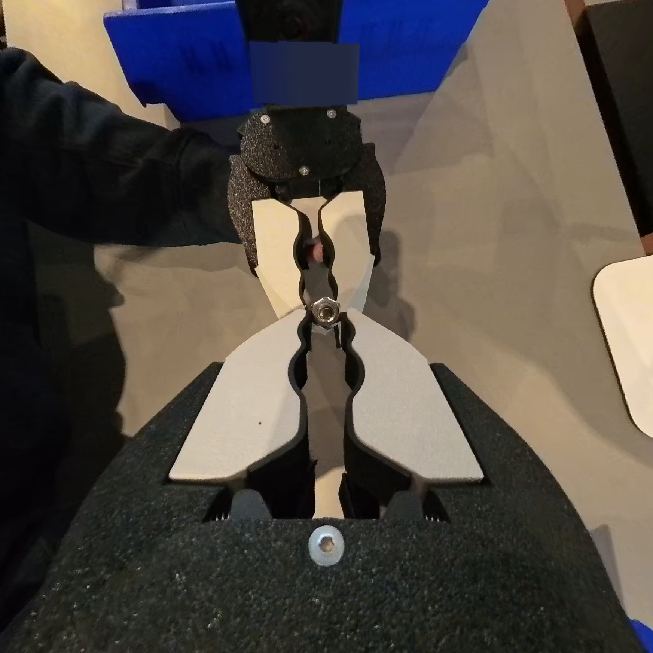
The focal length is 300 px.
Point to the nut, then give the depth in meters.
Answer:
[323,313], 0.145 meters

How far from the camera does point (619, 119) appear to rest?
32.3cm

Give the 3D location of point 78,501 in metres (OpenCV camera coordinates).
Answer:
(-0.216, 0.154, 0.256)

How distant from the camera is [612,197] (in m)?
0.308

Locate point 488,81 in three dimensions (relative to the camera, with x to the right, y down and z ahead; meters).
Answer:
(0.168, -0.253, 0.324)

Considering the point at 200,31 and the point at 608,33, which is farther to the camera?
the point at 608,33

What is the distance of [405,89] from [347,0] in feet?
0.376

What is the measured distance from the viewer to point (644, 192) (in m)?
0.310

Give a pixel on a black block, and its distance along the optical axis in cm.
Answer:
(636,115), 32.1 cm

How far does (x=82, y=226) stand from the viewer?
0.881 feet

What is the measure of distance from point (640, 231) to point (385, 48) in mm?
306

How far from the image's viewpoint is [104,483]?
0.060 meters

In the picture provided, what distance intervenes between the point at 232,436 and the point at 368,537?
37mm

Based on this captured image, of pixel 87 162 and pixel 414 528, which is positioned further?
pixel 87 162

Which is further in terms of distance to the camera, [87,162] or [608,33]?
[608,33]

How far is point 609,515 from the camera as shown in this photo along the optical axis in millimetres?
263

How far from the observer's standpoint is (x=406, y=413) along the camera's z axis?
0.249 ft

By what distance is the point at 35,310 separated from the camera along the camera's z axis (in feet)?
0.900
